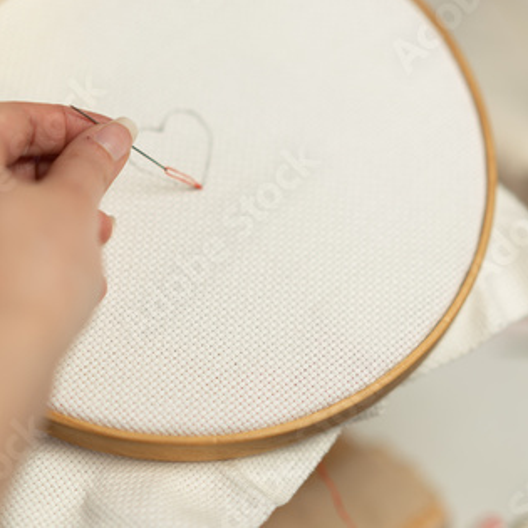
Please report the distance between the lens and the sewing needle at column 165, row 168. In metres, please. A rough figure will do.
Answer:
0.38 metres
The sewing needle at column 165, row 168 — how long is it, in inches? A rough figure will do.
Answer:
2 inches
